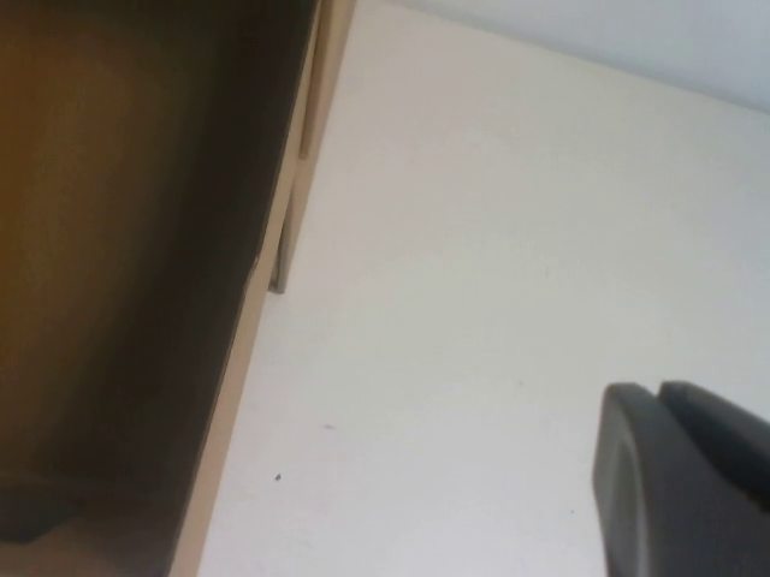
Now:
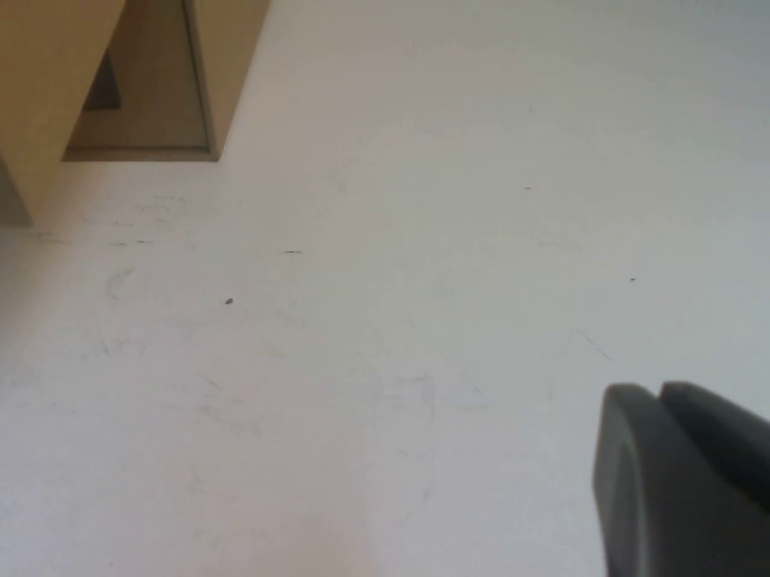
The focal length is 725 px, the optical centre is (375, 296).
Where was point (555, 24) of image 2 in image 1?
[604, 150]
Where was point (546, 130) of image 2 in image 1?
[562, 313]
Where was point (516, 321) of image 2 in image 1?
[494, 544]
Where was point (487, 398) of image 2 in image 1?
out of view
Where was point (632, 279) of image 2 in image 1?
[584, 515]
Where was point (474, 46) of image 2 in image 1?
[526, 170]
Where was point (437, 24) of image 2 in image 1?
[499, 126]
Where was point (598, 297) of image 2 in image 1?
[556, 530]
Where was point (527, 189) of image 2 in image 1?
[531, 390]
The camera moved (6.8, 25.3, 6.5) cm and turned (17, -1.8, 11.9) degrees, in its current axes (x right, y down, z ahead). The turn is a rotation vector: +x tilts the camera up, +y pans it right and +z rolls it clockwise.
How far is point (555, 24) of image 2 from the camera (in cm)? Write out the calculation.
In image 1: (604, 150)
Lens distortion: small
Without the rotation = (604, 150) rotated by (-17, 1.8, -11.9) degrees = (611, 320)
Shift in y = 320 − 24 = 296 px
Pixels from centre = 320 − 296 = 24 px
Depth = (focal length × move down − pixels from centre × move ahead) ÷ shift = (725 × 25.3 − 24 × 6.5) ÷ 296 = (18342.5 − 156) ÷ 296 = 18186.5 ÷ 296 = 61.4 cm
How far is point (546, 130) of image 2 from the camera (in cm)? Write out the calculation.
In image 1: (562, 313)
Lens distortion: small
Without the rotation = (562, 313) rotated by (-17, 1.8, -11.9) degrees = (618, 491)
Shift in y = 491 − 130 = 361 px
Pixels from centre = 491 − 296 = 195 px
Depth = (focal length × move down − pixels from centre × move ahead) ÷ shift = (725 × 25.3 − 195 × 6.5) ÷ 361 = (18342.5 − 1267.5) ÷ 361 = 17075 ÷ 361 = 47.3 cm
